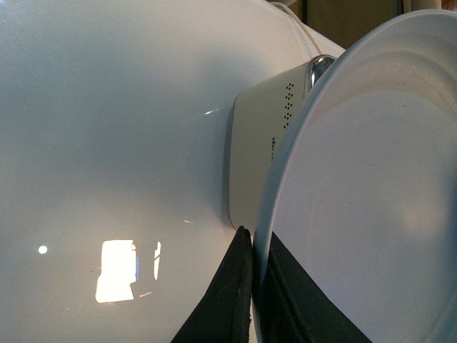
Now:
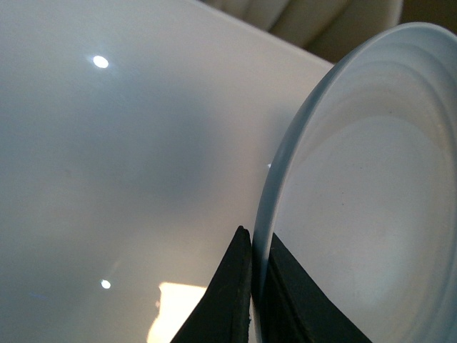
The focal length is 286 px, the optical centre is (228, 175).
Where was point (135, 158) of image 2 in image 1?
[30, 99]
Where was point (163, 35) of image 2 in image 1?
out of view
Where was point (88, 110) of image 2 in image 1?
out of view
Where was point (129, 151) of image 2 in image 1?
[20, 89]
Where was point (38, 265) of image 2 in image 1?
out of view
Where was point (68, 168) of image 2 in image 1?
out of view
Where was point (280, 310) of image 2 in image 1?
on the gripper
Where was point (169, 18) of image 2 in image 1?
out of view
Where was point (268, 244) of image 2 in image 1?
on the gripper
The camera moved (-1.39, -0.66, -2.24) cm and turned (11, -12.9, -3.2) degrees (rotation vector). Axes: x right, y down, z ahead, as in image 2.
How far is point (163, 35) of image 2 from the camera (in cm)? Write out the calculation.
Match in image 1: out of view, so can't triangulate
Estimated depth ≈ 47.2 cm
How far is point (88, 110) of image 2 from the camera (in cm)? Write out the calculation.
Match in image 1: out of view, so can't triangulate
Estimated depth ≈ 39.4 cm
